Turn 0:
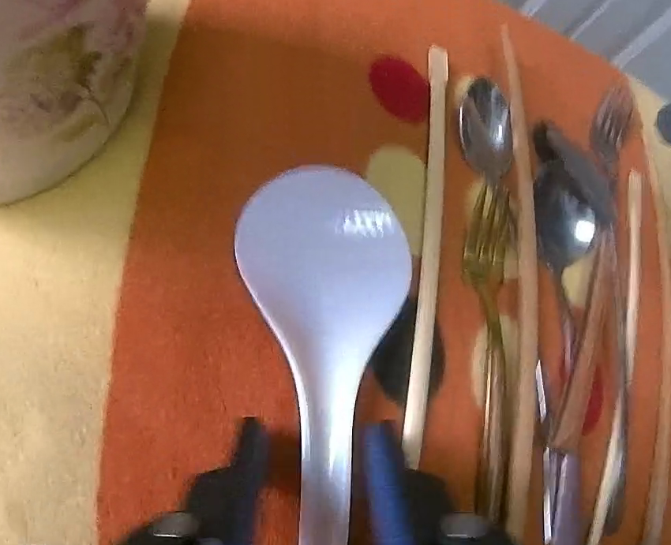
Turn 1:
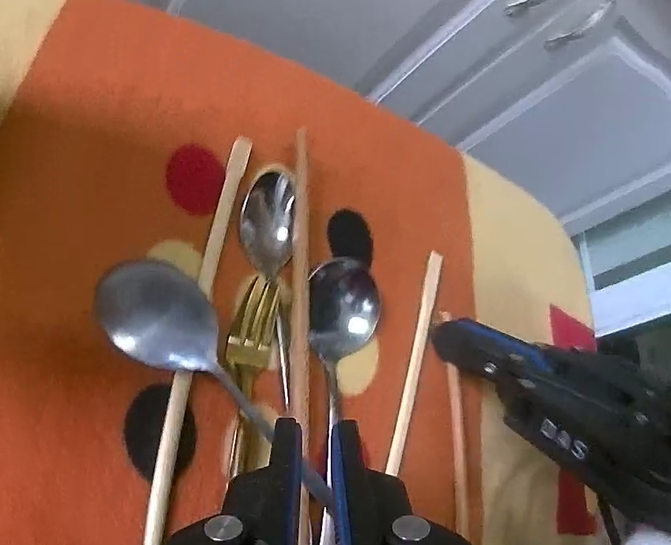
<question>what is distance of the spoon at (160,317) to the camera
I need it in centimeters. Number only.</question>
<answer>16.0</answer>
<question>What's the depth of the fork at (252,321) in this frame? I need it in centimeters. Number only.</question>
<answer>19.2</answer>
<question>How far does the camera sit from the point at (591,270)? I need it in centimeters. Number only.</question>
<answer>89.6</answer>
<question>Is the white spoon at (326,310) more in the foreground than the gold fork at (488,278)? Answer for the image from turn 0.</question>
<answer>yep</answer>
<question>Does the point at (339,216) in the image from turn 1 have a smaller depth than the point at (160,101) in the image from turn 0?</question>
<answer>nope</answer>
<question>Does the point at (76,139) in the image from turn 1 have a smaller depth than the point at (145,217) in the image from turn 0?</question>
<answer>nope</answer>
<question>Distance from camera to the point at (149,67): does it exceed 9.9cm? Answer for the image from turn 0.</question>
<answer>yep</answer>
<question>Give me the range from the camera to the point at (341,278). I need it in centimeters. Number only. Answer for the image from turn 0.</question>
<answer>14.5</answer>
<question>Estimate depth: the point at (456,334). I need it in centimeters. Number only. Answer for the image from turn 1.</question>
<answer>23.3</answer>
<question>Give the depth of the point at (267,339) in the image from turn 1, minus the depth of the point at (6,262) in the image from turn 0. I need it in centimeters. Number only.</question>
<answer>6.8</answer>
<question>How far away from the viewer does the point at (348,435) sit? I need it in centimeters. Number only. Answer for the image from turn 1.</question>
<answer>10.8</answer>
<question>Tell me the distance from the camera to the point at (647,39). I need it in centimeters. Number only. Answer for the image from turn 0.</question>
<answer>51.5</answer>
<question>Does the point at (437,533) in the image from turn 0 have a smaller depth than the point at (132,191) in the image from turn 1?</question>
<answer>yep</answer>
